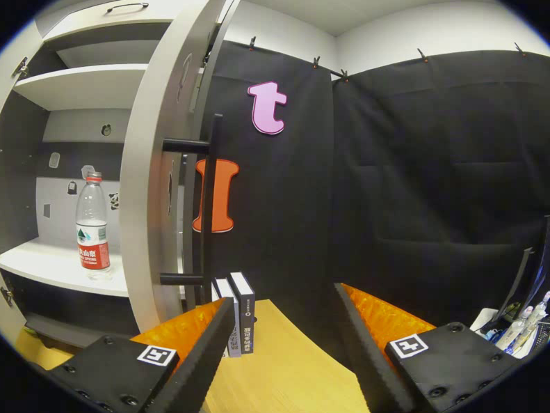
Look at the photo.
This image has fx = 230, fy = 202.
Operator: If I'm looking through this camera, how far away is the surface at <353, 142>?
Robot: 1075 mm
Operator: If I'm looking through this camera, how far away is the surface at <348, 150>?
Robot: 1097 mm
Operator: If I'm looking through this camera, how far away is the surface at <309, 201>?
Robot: 1063 mm
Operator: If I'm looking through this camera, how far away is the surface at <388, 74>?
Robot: 888 mm
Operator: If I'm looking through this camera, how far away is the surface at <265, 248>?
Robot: 979 mm
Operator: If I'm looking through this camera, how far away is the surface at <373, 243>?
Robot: 965 mm
